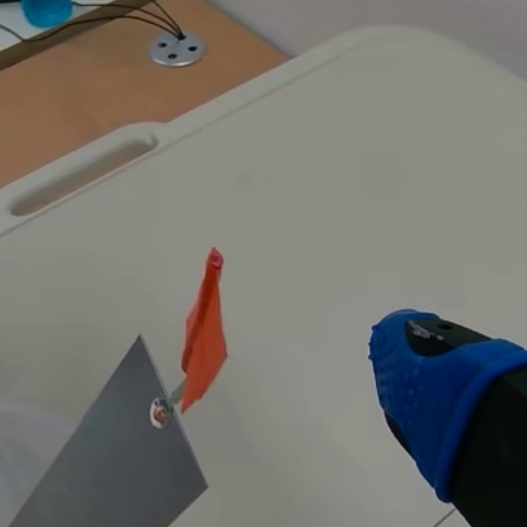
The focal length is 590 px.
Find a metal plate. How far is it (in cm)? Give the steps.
Pixel: (169, 50)
Opposite edges: (148, 48), (204, 52)
Span in pixels = sqrt((204 - 148)^2 + (52 - 48)^2) = 56 px
Actual span ≈ 7.4 cm
Depth = focal length * actual span / span in pixels = 590 * 7.4 / 56 = 78.0 cm
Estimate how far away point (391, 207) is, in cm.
32.4
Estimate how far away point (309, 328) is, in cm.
28.7
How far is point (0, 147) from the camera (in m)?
0.687
